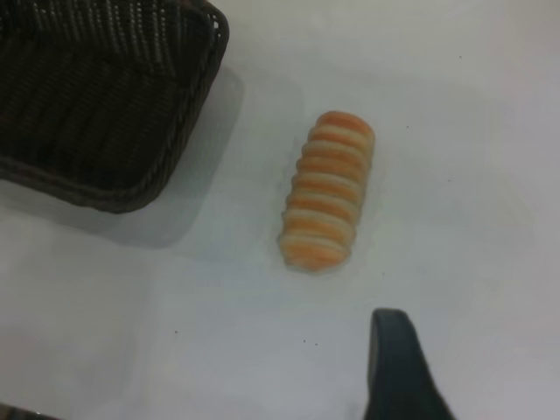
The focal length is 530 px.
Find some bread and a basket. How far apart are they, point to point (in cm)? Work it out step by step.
Bread: at (324, 203), depth ≈ 43.7 cm
Basket: at (106, 79), depth ≈ 53.7 cm
Offset in the image plane ≈ 24.5 cm
Depth offset = 53.7 − 43.7 = 10.0 cm
Straight-line distance = √(offset in the image plane² + depth offset²) = √(24.5² + 10.0²) = 26.5 cm
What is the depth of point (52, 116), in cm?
52.4
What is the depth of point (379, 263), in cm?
46.3
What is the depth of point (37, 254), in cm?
47.8
